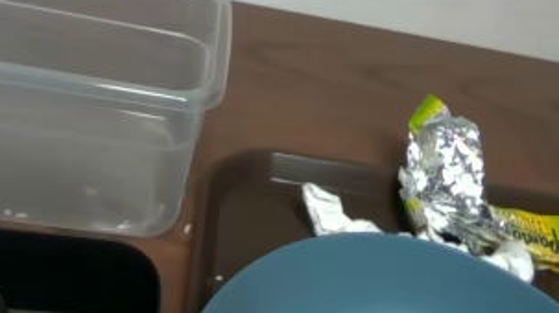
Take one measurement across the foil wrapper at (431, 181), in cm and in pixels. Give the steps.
Actual span ≈ 5.2 cm
Edge pixels: (403, 190), (483, 166)
Span in pixels = sqrt((483 - 403)^2 + (190 - 166)^2) = 84 px
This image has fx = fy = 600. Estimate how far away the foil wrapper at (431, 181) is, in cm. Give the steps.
Distance from the camera = focal length * actual span / span in pixels = 600 * 5.2 / 84 = 37.1 cm
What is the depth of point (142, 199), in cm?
30.6
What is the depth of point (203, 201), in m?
0.34
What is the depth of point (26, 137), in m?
0.28
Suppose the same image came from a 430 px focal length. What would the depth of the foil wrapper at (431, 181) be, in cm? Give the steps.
Distance from the camera = focal length * actual span / span in pixels = 430 * 5.2 / 84 = 26.6 cm
